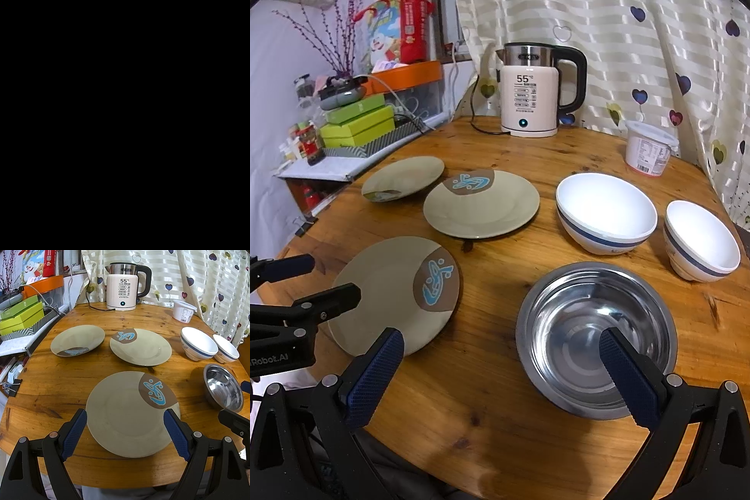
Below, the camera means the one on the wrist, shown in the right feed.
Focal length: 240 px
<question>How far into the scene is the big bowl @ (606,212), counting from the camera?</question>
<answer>0.248m</answer>
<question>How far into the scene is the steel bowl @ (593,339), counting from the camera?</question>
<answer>0.183m</answer>
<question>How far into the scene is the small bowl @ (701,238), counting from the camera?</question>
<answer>0.219m</answer>
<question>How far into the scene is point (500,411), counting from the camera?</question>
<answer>0.147m</answer>
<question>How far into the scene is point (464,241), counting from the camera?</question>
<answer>0.273m</answer>
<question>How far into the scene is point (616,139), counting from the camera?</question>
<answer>0.540m</answer>
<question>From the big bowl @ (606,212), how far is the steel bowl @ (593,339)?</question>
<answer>0.142m</answer>
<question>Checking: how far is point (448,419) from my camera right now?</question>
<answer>0.143m</answer>
